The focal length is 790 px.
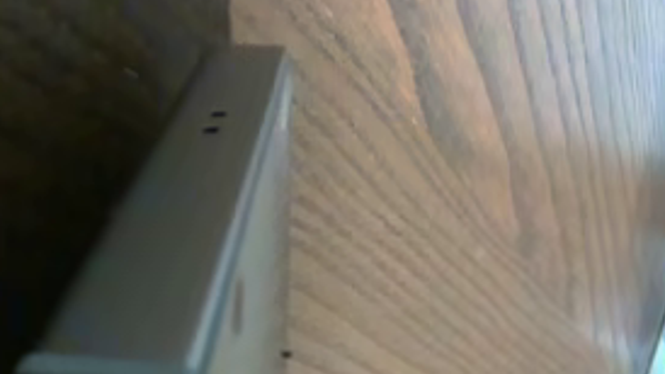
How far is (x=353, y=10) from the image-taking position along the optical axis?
110 mm

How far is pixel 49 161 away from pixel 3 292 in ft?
0.04

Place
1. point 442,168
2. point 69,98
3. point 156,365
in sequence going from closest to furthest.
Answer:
point 156,365
point 69,98
point 442,168

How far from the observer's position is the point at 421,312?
0.16 meters

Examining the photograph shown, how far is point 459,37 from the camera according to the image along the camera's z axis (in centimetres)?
14.6

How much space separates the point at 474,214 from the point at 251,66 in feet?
0.34

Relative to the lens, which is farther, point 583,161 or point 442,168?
point 583,161

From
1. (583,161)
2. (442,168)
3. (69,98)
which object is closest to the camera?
(69,98)

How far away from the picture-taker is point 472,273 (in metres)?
0.19

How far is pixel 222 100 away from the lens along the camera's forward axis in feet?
0.25

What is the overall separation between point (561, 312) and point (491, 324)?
8.8 cm

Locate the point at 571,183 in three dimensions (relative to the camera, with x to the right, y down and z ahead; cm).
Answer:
(7.4, -0.1, 25.3)

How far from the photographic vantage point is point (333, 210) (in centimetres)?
12.0

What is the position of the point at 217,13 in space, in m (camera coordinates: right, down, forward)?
(-0.013, -0.019, 0.085)

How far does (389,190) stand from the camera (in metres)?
0.14

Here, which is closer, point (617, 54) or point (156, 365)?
point (156, 365)

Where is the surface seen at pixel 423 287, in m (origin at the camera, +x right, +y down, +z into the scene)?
(0.018, 0.020, 0.162)

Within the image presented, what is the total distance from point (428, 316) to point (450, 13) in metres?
0.07

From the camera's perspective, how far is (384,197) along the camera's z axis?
0.441ft

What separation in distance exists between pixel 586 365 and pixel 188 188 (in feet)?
1.13

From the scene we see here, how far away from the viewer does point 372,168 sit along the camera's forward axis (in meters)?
0.13

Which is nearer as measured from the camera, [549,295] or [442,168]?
[442,168]
